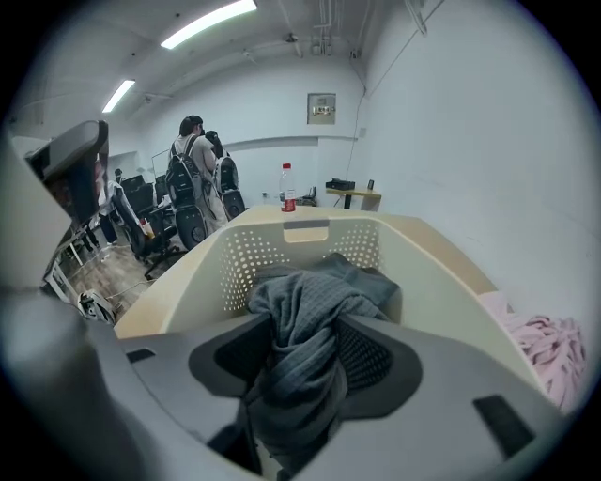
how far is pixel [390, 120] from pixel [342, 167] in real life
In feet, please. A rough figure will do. 4
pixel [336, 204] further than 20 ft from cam no
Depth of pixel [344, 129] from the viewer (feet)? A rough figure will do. 7
